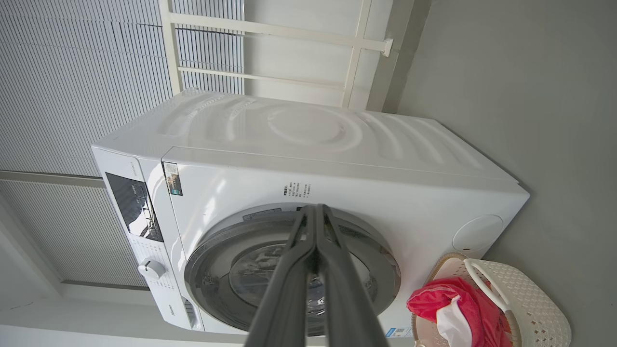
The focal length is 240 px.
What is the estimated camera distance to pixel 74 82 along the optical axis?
1.173 metres

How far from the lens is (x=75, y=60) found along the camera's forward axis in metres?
1.124

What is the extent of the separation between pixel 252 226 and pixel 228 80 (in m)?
0.995

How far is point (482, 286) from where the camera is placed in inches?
15.20

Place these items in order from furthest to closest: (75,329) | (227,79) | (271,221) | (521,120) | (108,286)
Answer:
(108,286) > (75,329) > (227,79) > (521,120) > (271,221)

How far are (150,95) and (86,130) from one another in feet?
1.545

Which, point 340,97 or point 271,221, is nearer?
point 271,221

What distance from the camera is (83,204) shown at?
1.565m

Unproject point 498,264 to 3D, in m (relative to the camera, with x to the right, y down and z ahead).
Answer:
(0.366, 0.177, 0.444)

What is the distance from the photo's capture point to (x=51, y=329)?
168.5cm

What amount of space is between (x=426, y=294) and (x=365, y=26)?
1026mm

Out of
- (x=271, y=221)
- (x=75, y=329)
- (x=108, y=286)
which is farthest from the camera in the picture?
(x=108, y=286)

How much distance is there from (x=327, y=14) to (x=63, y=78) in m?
1.364

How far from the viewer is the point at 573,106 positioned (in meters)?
0.374

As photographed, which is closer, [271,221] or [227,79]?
[271,221]

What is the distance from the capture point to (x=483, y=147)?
0.568 metres

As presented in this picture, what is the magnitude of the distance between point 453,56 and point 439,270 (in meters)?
0.621

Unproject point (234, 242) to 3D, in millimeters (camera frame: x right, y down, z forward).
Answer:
(-137, 132, 442)

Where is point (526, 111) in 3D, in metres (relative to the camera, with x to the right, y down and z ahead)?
(0.441, -0.124, 0.464)

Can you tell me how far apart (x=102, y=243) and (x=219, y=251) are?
1949 mm

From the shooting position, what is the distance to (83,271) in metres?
1.935

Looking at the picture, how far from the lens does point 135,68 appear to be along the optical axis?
3.789 ft

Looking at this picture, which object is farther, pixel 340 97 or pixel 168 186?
pixel 340 97
